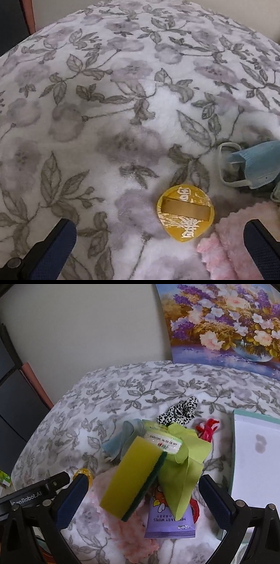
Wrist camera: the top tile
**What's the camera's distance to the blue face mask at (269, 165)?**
Approx. 17.6 centimeters.

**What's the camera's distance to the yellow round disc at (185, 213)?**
Approx. 16.0 centimeters.

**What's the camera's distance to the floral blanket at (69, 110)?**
Approx. 23.8 centimeters.

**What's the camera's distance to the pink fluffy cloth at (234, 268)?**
Approx. 13.7 centimeters.

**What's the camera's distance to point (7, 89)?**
Approx. 26.3 centimeters.

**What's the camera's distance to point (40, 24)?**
Approx. 107.4 centimeters.

